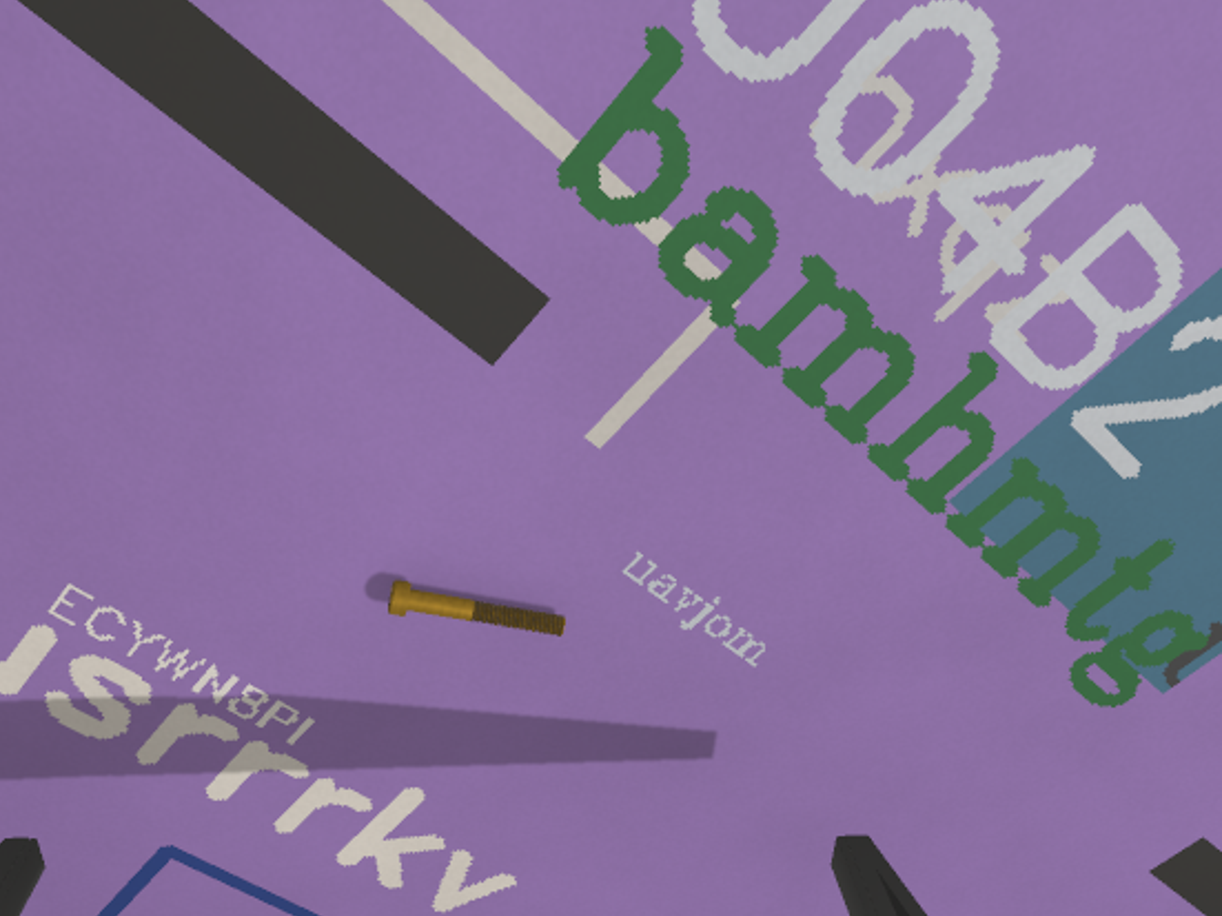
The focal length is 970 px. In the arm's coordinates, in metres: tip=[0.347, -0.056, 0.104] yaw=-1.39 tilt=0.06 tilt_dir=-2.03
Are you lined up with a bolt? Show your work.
Bolt: at (471, 611)
Going straight down, the gripper lands at: (439, 757)
Gap right in the image ≈ 0.005 m
Gap up in the image ≈ 0.030 m
Image right, in the arm's axes = (cos(yaw), sin(yaw)) = (cos(-1.39), sin(-1.39)) = (0.180, -0.984)
Image up, in the arm's axes = (-sin(yaw), cos(yaw)) = (0.984, 0.180)
Move = gap right × image right + gap up × image up = 0.005 × (0.180, -0.984) + 0.030 × (0.984, 0.180) = (0.030, 0.000) m
Target = tip + move = (0.347, -0.056) + (0.030, 0.000) = (0.377, -0.056) m
Distance to move = √(0.030² + 0.000²) = 0.030 m
Lined up (within 0.02 m)? 0.030 ≥ 0.02, so no
